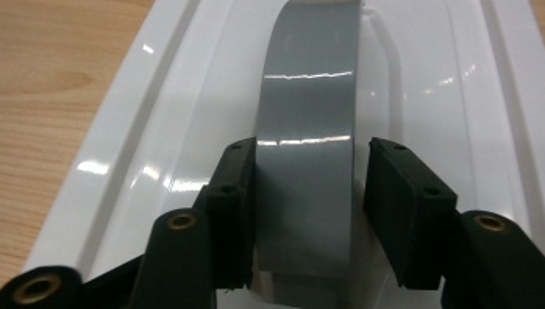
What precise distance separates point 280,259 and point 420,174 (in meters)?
0.037

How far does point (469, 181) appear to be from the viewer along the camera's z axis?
0.396ft

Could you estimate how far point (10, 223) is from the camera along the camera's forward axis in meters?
0.120

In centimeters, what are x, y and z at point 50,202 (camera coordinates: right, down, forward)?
(-8.0, 1.7, 12.4)

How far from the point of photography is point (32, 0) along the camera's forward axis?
0.176 m

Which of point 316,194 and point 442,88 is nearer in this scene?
point 316,194

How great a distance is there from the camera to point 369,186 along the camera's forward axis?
0.314 ft

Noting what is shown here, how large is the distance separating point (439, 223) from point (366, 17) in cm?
12.4

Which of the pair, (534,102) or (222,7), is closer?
(534,102)

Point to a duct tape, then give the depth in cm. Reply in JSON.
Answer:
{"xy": [309, 128], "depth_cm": 8.3}

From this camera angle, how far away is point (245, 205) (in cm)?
7.1

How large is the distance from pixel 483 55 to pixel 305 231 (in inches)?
5.07

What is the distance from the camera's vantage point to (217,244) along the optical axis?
0.072 m

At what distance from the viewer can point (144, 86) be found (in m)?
0.146

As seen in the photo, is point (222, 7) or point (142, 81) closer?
point (142, 81)

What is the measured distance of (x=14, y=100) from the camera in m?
0.146

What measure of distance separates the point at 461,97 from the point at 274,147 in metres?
0.103

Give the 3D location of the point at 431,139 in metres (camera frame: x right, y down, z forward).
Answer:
(0.062, -0.006, 0.129)
